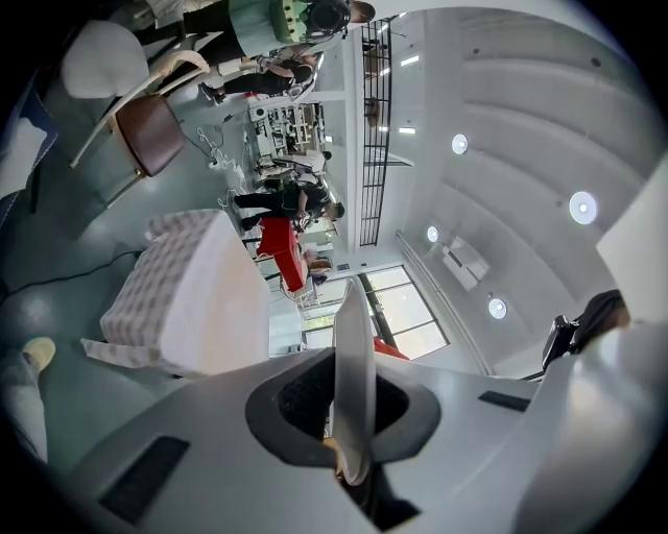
depth gap the point at [416, 237] vs the point at [343, 193] ... 5 ft.
larger camera distance the point at [387, 339] or the point at [263, 330] ... The point at [387, 339].
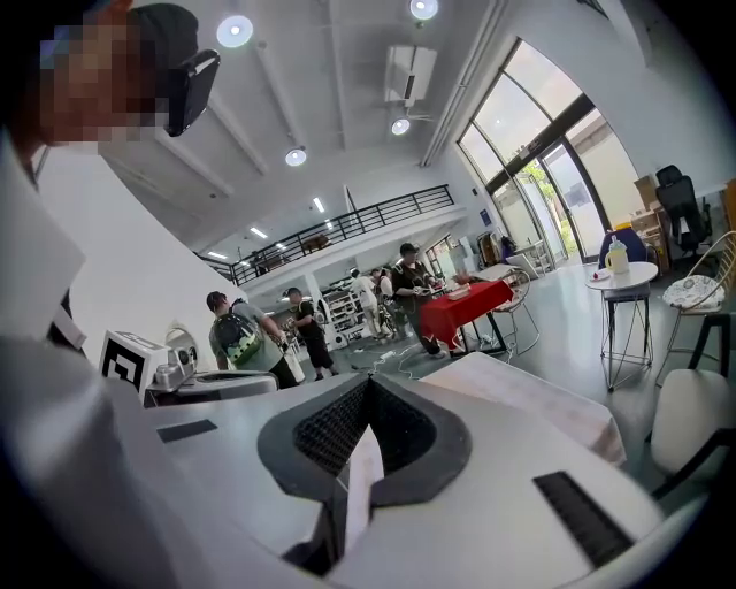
depth gap the point at [511, 251] vs the point at [408, 269] ... 4 ft.
larger camera distance the point at [288, 190] or the point at [505, 182] ... The point at [288, 190].
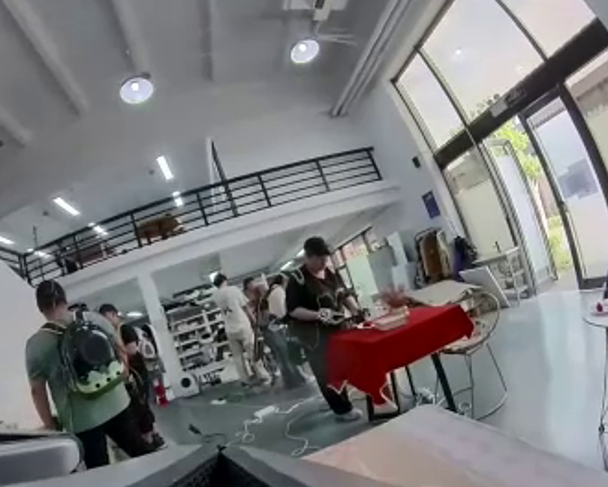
depth gap the point at [384, 242] vs the point at [354, 390] ... 11 ft.
larger camera distance the point at [159, 59] or the point at [234, 117] ... The point at [234, 117].
